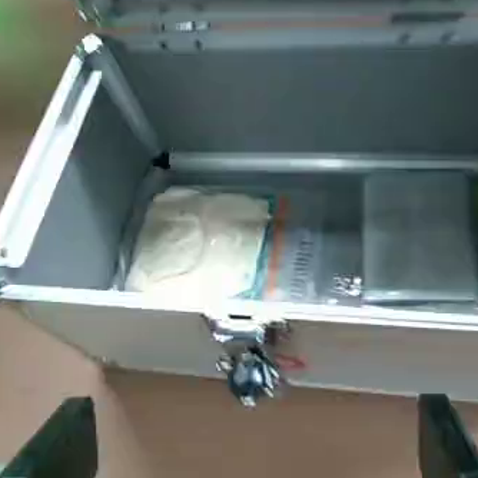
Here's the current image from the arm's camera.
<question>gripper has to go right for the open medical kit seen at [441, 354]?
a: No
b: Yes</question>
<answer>b</answer>
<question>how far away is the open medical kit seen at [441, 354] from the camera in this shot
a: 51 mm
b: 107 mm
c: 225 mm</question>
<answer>c</answer>
